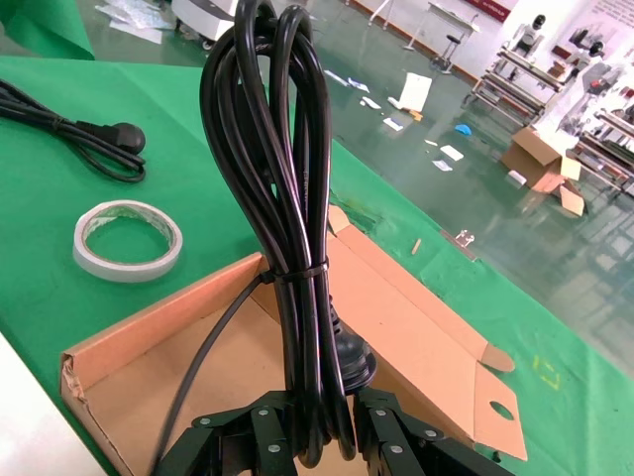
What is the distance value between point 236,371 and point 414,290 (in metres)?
0.275

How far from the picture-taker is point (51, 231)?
13.23 inches

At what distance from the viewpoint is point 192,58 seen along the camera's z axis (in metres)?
2.557

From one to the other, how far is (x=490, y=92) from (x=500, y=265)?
4.250 m

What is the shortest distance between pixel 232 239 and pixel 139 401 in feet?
0.652

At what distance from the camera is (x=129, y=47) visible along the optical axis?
7.459ft

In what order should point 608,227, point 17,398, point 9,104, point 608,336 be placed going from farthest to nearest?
point 608,227 > point 608,336 > point 9,104 > point 17,398

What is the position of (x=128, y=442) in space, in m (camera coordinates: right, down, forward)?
(-0.123, 0.131, 0.248)

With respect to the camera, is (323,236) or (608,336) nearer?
(323,236)

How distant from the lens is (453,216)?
278.7cm

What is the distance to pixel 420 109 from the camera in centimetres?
391.6

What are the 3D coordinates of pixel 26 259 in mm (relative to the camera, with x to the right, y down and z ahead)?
(-235, 15, 309)

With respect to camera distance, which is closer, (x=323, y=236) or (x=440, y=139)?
(x=323, y=236)

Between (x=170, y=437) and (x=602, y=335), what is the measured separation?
3121 millimetres

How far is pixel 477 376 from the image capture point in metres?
0.422

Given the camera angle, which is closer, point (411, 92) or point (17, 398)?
point (17, 398)

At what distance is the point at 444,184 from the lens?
3138 mm

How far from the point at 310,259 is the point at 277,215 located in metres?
0.018

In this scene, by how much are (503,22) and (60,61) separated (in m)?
7.281

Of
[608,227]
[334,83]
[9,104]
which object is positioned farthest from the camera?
[608,227]

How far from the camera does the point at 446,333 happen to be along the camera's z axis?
469 mm

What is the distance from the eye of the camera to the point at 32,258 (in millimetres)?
312

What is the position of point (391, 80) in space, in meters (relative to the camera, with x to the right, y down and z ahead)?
(0.879, -1.933, 4.684)
